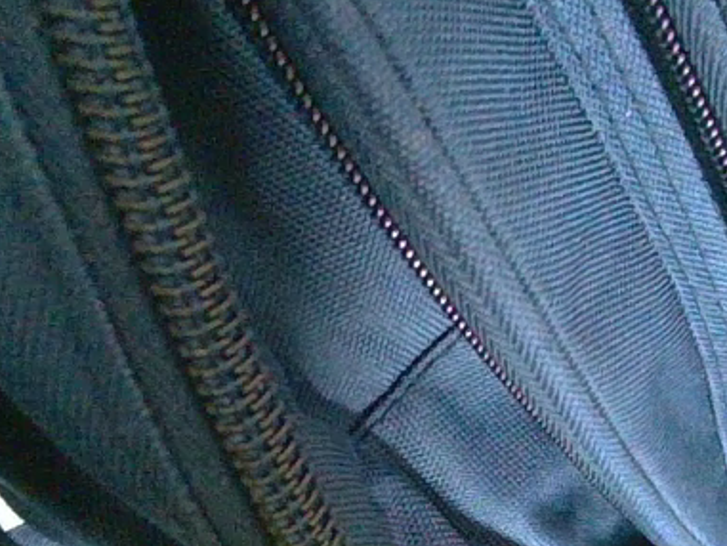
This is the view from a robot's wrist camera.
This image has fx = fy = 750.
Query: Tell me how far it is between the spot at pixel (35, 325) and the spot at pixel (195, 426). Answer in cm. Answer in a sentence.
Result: That's roughly 1.6 centimeters.
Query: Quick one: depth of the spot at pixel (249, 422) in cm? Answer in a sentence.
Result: The spot at pixel (249, 422) sits about 6.2 centimeters away.
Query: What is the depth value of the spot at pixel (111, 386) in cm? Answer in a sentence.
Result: Its depth is about 6.3 centimeters.
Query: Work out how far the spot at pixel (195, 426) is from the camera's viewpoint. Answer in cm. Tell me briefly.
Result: Estimated at 6.3 centimeters.
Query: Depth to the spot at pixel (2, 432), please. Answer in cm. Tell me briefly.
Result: About 7.5 centimeters.
